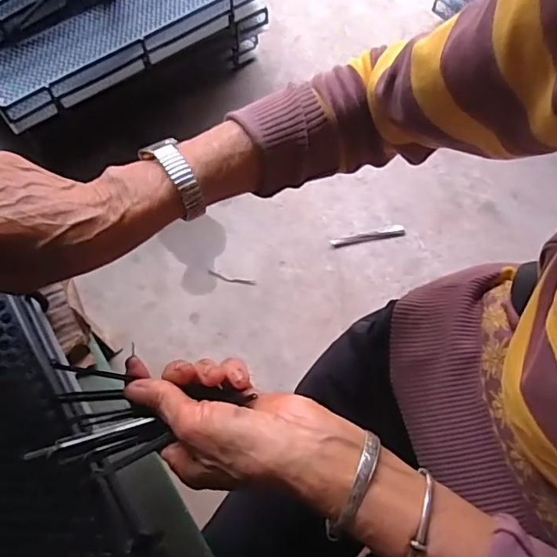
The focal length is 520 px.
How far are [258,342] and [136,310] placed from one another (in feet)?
0.848

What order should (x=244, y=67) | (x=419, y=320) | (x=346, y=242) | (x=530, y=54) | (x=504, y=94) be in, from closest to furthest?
(x=530, y=54) < (x=504, y=94) < (x=419, y=320) < (x=346, y=242) < (x=244, y=67)

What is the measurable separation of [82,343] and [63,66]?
0.806 meters

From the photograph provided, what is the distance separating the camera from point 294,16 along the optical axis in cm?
150.4

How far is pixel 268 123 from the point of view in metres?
0.364

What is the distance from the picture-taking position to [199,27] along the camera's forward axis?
1137mm

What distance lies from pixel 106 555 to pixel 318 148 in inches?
12.08

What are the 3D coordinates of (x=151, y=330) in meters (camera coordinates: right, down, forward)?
(-0.258, 0.105, 1.068)

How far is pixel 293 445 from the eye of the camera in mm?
274

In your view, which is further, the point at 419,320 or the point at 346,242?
the point at 346,242

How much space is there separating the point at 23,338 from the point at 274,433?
209 millimetres

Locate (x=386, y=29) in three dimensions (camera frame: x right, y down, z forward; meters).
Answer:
(0.303, -0.701, 1.479)

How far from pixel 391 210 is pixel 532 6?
975 millimetres

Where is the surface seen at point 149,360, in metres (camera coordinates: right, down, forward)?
(-0.261, 0.166, 1.061)

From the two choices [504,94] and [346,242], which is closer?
[504,94]

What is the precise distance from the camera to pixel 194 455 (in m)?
0.295

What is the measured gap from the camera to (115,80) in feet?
3.610

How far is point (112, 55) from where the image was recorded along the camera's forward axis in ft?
3.465

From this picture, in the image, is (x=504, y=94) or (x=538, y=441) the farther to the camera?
(x=538, y=441)

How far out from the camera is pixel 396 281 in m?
1.148

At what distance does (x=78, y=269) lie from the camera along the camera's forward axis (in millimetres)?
332

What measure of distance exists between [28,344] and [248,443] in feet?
0.637

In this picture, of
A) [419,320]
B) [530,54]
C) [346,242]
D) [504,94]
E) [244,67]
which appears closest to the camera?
[530,54]
